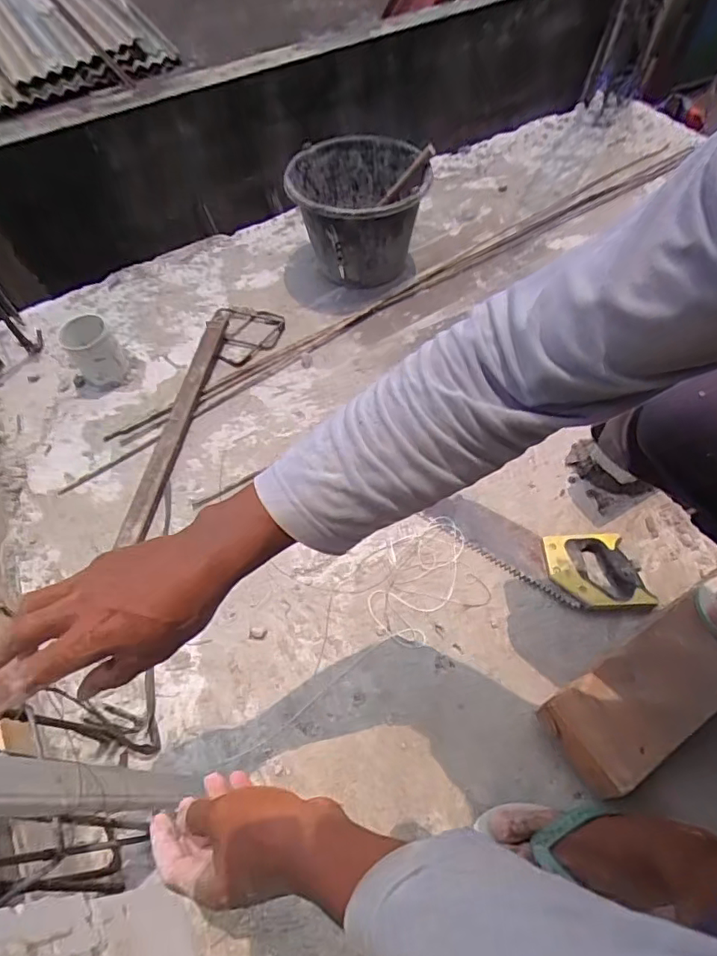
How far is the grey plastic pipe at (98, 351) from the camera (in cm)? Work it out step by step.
Endpoints: (74, 317), (115, 386)
Physical size: about 15.1 cm
Apparent size = sqrt((115 - 74)^2 + (386 - 317)^2) = 80 px
Focal length: about 530 px
Distance = focal length * physical size / apparent size = 530 * 15.1 / 80 = 100.0 cm
